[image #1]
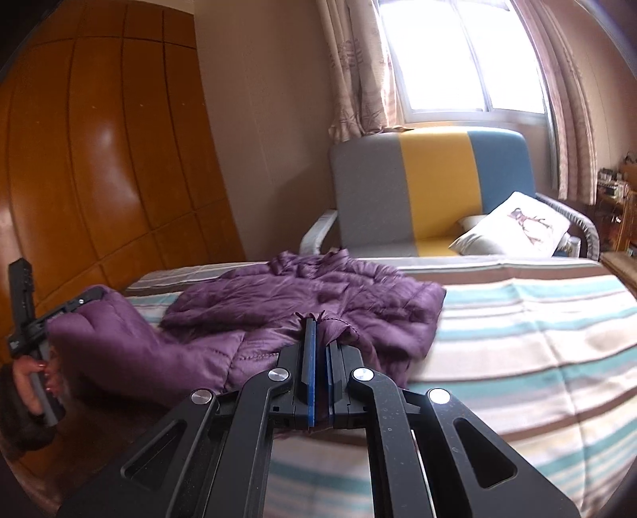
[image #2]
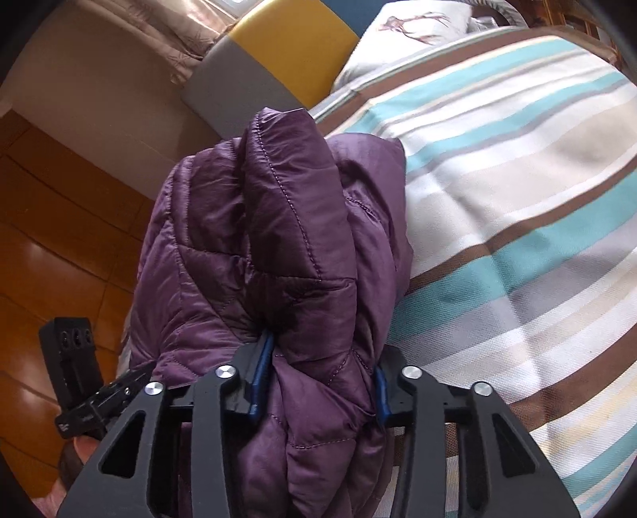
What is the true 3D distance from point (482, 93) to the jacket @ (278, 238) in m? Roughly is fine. 0.22 m
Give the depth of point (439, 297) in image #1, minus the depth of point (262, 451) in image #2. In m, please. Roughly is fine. 0.28 m
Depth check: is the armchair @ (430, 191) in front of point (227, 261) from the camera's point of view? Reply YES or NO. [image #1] YES
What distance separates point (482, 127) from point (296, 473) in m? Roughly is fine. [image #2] 0.23 m
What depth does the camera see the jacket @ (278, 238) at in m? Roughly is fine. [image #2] 0.10 m
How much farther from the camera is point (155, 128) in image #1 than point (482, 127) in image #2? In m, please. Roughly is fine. 0.94 m
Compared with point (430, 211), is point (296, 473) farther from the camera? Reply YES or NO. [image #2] NO
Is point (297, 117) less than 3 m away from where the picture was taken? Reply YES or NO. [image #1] YES
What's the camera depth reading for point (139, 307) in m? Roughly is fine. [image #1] 0.64 m
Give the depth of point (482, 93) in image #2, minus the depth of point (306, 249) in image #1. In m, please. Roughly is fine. -0.74 m
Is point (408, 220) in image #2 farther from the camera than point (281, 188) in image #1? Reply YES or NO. NO
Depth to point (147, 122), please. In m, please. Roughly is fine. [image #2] 1.01 m
